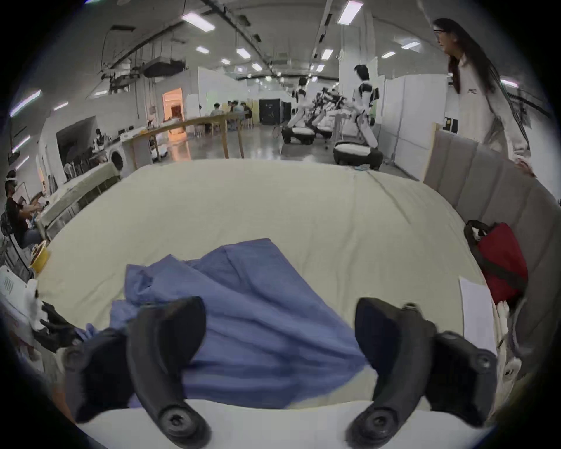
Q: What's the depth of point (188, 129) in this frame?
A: Roughly 548.7 cm.
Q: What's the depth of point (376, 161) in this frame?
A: Roughly 192.2 cm.
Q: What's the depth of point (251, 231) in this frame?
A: Roughly 38.1 cm.
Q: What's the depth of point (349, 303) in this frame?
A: Roughly 23.8 cm.
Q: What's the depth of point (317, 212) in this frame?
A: Roughly 44.7 cm.
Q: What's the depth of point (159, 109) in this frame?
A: Roughly 480.2 cm.
